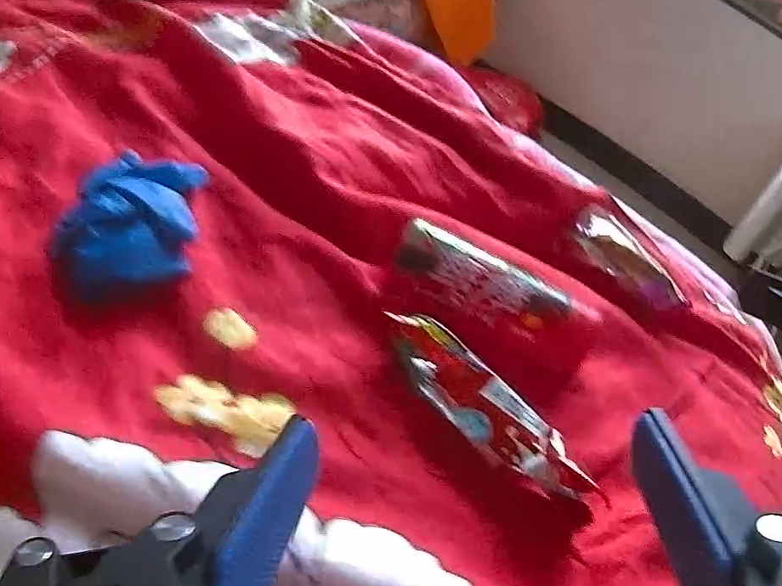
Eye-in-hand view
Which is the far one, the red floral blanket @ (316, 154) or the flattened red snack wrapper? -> The red floral blanket
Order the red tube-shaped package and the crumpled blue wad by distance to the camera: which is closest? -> The crumpled blue wad
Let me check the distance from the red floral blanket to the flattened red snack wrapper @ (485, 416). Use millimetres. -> 147 millimeters
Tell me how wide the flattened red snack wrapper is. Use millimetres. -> 24 millimeters
